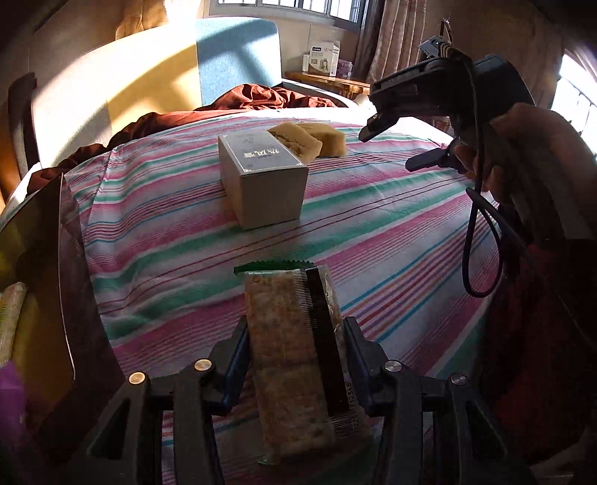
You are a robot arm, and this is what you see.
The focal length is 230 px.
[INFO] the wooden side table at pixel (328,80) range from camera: 80.1cm
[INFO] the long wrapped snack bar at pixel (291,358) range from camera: 9.3cm
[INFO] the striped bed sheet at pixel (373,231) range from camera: 19.4cm
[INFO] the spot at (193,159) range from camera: 25.3cm
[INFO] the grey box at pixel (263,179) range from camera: 15.3cm
